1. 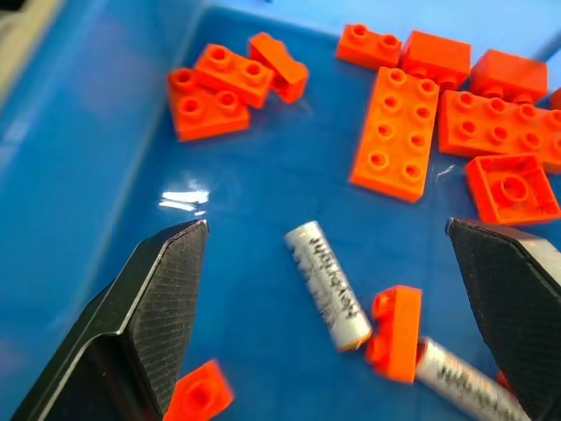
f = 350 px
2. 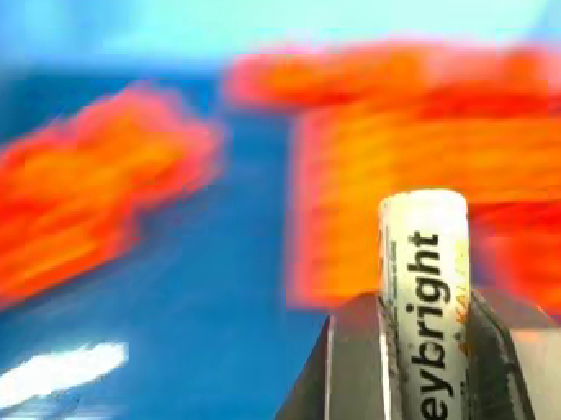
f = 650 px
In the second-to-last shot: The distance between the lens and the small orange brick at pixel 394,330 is 119 millimetres.
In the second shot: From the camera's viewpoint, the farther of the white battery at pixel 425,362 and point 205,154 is point 205,154.
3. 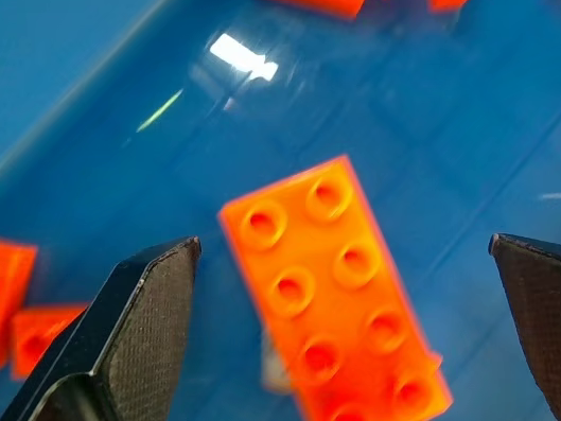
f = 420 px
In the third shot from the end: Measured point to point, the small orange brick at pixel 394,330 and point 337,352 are 23 millimetres apart.
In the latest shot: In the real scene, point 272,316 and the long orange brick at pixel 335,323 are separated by 13 millimetres, point to point.
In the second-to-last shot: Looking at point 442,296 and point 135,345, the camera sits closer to point 442,296.
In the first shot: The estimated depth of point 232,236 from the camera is 139 millimetres.
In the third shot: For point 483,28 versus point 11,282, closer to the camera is point 11,282.
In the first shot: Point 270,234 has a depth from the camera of 141 millimetres.
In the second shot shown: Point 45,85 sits 198 millimetres from the camera.
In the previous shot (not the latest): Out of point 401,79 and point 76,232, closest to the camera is point 76,232.
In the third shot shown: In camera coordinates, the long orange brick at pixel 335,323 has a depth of 86 millimetres.
